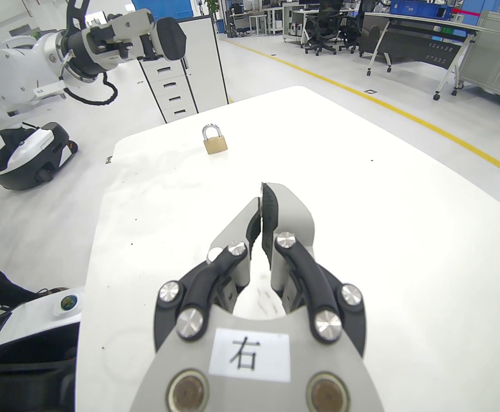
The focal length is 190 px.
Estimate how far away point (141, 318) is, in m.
0.205
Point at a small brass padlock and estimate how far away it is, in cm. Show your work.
Location: (214, 145)
Endpoints: (203, 141), (222, 135)
Apparent size = sqrt((222 - 203)^2 + (141 - 135)^2) = 20 px
Real size ≈ 4.2 cm
Depth = focal length * real size / apparent size = 190 * 4.2 / 20 = 39.9 cm
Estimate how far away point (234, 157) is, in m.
0.389
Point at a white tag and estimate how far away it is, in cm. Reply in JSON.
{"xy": [270, 359], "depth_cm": 5.7}
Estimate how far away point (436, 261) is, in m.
0.202
